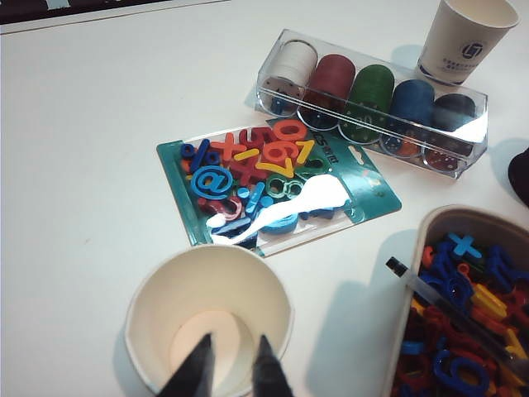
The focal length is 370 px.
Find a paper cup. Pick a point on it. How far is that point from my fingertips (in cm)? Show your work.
Where the fingertips would meet: at (234, 350), depth ≈ 9.5 cm
Paper cup: at (150, 285), depth ≈ 17.8 cm
Forward = object depth - fingertip depth = 17.8 - 9.5 = 8.3 cm
Right of the fingertips ≈ -4.8 cm
Down from the fingertips ≈ 0.3 cm
Distance = √(forward² + right² + down²) = √(8.3² + (-4.8)² + 0.3²) = 9.6 cm
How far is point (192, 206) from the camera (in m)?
0.295
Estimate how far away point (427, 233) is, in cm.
26.7
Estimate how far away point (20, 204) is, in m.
0.281
